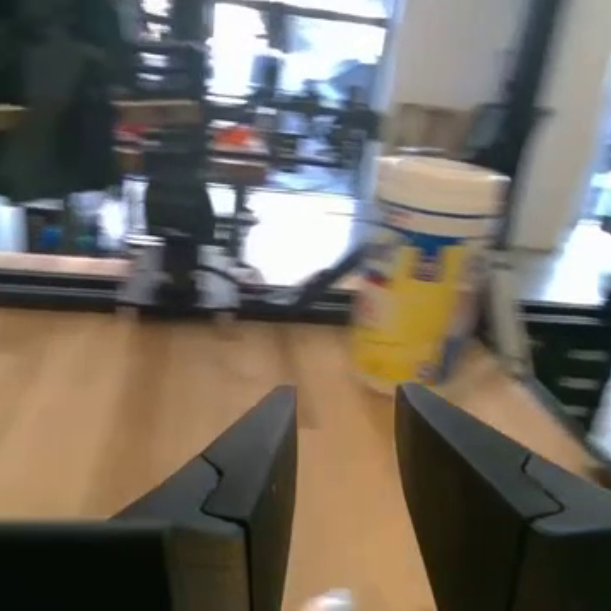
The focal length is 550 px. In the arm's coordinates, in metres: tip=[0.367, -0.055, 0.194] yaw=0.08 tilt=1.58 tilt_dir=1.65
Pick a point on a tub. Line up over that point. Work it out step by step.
Tub: at (424, 268)
Spot straight below the gripper: below the image
Gap right in the image ≈ 0.101 m
Gap up in the image ≈ 0.353 m
Image right, in the arm's axes = (cos(yaw), sin(yaw)) = (cos(0.08), sin(0.08)) = (0.997, 0.080)
Image up, in the arm's axes = (-sin(yaw), cos(yaw)) = (-0.080, 0.997)
Move = gap right · image right + gap up · image up = 0.101 · (0.997, 0.080) + 0.353 · (-0.080, 0.997) = (0.072, 0.360) m
Target = tip + move = (0.367, -0.055) + (0.072, 0.360) = (0.439, 0.305) m
Distance to move = √(0.072² + 0.360²) = 0.367 m
Lined up before moving (within 0.02 m)? 0.367 ≥ 0.02, so no
